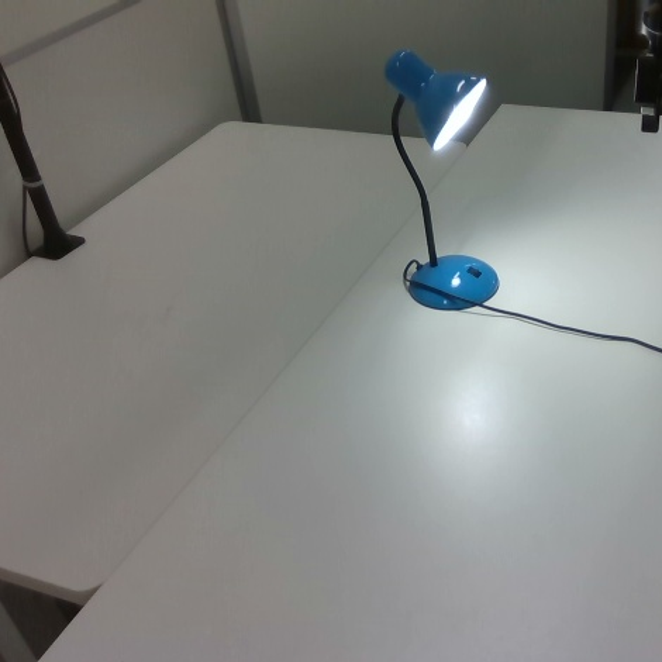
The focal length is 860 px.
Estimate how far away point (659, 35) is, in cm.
103.9
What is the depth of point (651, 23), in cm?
103.7
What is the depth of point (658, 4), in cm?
103.3
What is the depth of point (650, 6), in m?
1.03
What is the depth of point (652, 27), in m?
1.04
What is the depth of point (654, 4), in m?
1.02
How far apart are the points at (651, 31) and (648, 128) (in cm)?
11.7
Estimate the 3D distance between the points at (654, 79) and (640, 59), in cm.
2.9
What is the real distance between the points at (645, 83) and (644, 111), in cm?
4.5
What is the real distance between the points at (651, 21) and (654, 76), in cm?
6.6
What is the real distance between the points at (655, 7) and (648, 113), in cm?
12.5
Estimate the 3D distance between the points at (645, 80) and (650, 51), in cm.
4.1
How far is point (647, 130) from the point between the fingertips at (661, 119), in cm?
5.5
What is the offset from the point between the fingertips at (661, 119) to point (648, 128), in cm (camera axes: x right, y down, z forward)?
-2.7, 2.4, -4.3
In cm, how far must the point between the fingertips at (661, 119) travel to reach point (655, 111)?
5.8
